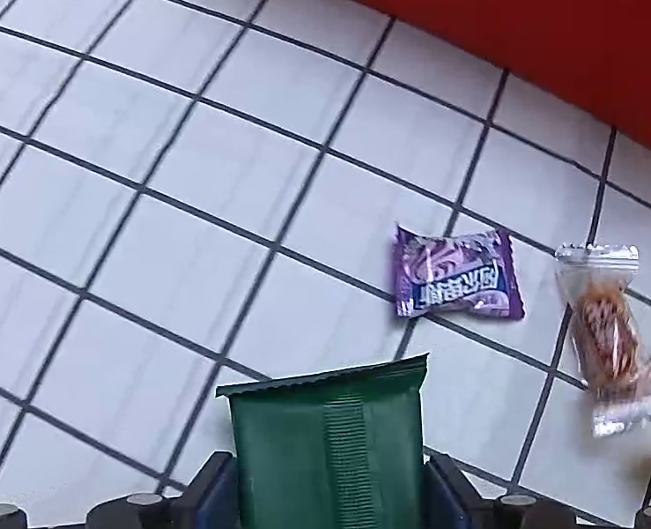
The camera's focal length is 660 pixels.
Guess how far pixel (x=214, y=64) is from the lens. Answer in cm.
About 22.7 centimetres
Guess how far the purple candy at pixel (x=457, y=276) is from the lens. Answer in cm.
About 19.6 centimetres
Guess how far the dark green snack packet at pixel (x=337, y=498) is from the lens. Answer in cm.
About 14.5 centimetres
Guess how far pixel (x=365, y=500) is from the lens. Answer in cm.
About 14.4 centimetres
Guess how far pixel (x=284, y=123) is from the lens. Answer in cm.
About 22.0 centimetres
Guess how far pixel (x=191, y=132) is from the lens. Answer in cm.
About 21.6 centimetres
Where along the depth axis is pixel (x=631, y=193), counting from the camera, in cm?
About 22.6 centimetres
Estimate depth: pixel (x=345, y=318). Answer in cm.
About 19.8 centimetres
